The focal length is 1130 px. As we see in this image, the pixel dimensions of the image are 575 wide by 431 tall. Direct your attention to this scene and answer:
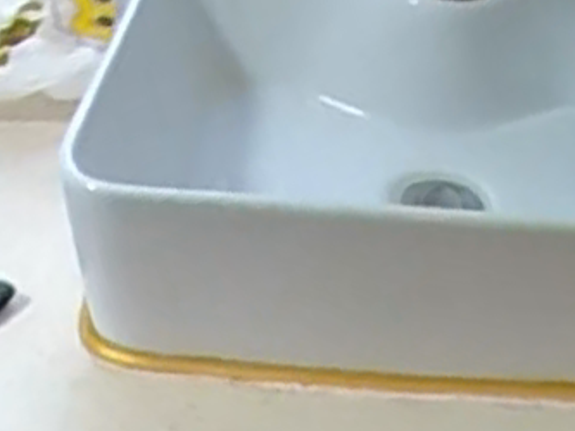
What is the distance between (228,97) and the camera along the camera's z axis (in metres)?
0.859

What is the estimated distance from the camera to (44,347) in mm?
700

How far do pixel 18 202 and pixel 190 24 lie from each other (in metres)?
0.174

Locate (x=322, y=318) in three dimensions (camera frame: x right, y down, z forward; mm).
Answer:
(21, 62, 679)

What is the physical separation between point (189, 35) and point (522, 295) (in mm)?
292

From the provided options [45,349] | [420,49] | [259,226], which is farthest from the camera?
[420,49]

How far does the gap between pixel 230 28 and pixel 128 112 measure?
4.16 inches

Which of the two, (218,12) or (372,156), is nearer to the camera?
(218,12)

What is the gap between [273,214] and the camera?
617mm

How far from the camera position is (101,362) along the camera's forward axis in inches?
27.29

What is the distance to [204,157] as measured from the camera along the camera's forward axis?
87.6 centimetres

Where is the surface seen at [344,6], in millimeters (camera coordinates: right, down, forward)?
(44, -161, 863)

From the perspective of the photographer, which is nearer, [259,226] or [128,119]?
[259,226]

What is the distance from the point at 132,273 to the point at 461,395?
0.688 feet

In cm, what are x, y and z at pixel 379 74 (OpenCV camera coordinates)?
(7.4, -11.4, 90.7)

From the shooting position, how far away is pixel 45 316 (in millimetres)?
725

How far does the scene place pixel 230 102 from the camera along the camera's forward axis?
0.867 metres

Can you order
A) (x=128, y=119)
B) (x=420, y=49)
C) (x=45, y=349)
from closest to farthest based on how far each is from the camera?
(x=45, y=349) < (x=128, y=119) < (x=420, y=49)

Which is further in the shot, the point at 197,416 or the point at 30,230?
the point at 30,230

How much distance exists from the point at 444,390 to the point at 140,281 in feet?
0.633

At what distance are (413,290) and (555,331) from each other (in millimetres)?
92

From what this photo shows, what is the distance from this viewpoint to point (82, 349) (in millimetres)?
702

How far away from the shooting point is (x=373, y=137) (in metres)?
0.931
